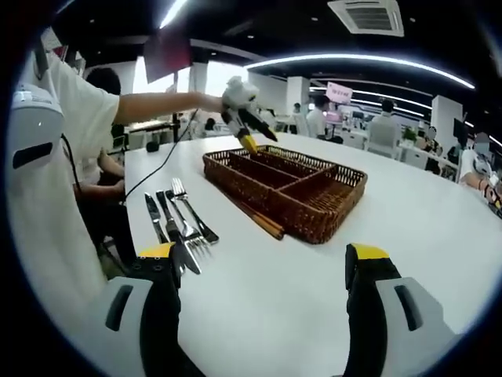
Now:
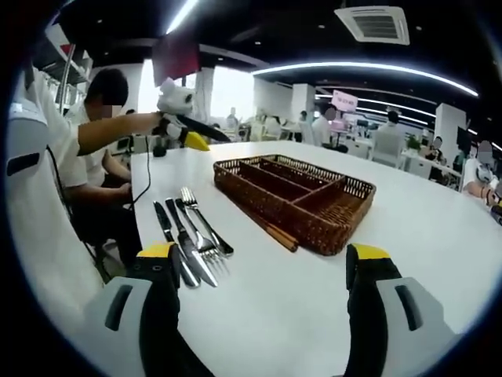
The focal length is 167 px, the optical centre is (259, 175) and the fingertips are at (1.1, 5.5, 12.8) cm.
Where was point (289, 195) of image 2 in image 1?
[276, 183]
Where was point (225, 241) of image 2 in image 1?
[211, 229]
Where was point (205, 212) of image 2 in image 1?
[193, 202]
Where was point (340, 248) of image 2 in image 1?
[328, 236]
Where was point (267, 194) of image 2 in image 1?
[254, 182]
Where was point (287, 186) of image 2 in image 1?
[276, 175]
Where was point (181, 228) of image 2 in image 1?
[169, 218]
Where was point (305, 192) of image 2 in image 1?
[292, 179]
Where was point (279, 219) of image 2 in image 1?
[266, 207]
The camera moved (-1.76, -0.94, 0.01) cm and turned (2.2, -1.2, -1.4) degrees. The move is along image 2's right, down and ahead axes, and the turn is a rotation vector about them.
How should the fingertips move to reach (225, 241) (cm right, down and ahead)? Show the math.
In image 1: (211, 229)
Lens distortion: too large to triangulate
Depth by eye ≈ 22.6 cm
Right of the camera ≈ -5.0 cm
Down from the camera ≈ 9.7 cm
From the fingertips = (right, down, depth) - fingertips = (-5.0, 9.7, 22.6) - (1.1, 5.5, 12.8) = (-6.1, 4.2, 9.8) cm
Would the fingertips close on that exact spot? no
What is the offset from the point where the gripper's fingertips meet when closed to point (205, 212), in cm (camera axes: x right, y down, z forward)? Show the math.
In image 1: (193, 202)
Lens distortion: small
With the camera's turn undone = (193, 202) rotated by (-2.2, 1.2, 1.4) degrees = (196, 207)
Shift in x = 196 - 205 = -9 px, too small to triangulate
Depth by eye ≈ 29.4 cm
Right of the camera ≈ -10.1 cm
Down from the camera ≈ 7.0 cm
From the fingertips = (right, down, depth) - fingertips = (-10.1, 7.0, 29.4) - (1.1, 5.5, 12.8) = (-11.2, 1.5, 16.6) cm
Would the fingertips close on that exact spot? no
